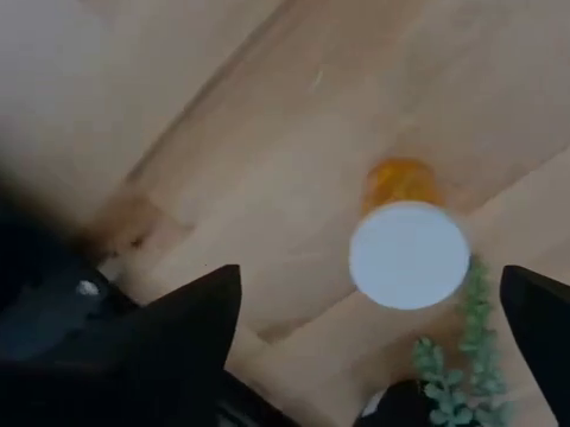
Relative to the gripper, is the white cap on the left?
No
